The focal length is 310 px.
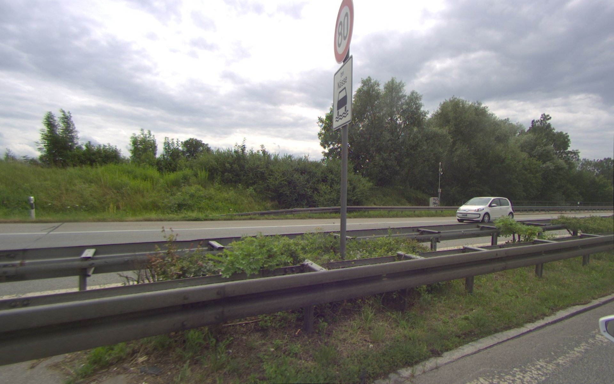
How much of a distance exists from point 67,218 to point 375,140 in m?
26.8

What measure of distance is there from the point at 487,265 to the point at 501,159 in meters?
40.7

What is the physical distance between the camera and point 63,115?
822 inches

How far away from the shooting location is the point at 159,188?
1972cm

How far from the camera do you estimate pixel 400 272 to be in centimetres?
321

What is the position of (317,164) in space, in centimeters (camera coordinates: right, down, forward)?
(73, -252, 2745)

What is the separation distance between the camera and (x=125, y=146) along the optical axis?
23.5m

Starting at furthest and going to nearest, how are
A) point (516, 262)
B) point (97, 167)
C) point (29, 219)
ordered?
point (97, 167) > point (29, 219) > point (516, 262)

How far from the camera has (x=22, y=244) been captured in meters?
7.53

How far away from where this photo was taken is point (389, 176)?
3326cm

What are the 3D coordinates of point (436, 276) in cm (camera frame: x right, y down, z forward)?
(142, 89, 353)

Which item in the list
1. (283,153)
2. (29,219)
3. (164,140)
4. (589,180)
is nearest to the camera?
(29,219)

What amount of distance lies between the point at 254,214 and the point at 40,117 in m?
15.8

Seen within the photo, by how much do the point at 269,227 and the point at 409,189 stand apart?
26.3 metres

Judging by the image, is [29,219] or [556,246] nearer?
[556,246]

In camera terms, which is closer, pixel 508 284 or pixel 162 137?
pixel 508 284

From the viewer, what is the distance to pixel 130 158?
21.9 meters

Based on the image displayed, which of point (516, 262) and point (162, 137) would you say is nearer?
point (516, 262)

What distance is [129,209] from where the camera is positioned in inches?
678

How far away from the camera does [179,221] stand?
526 inches

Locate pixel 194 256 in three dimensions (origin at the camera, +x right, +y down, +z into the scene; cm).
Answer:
(-128, 66, 351)

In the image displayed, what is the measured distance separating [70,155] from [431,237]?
23415 millimetres

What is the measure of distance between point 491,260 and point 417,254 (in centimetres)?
95
